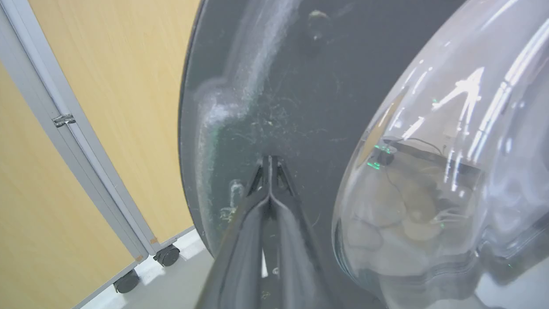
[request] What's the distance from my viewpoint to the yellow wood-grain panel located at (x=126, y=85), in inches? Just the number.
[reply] 19.9
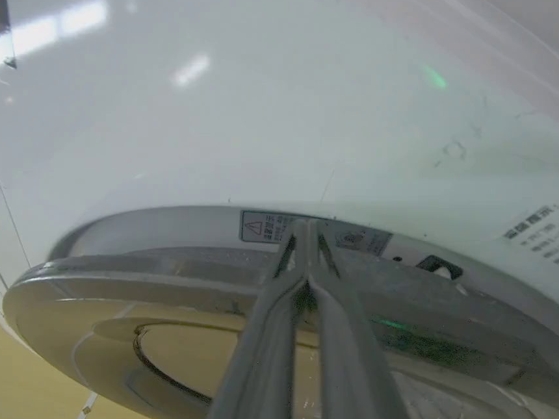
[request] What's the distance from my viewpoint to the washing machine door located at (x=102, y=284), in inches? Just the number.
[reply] 5.4
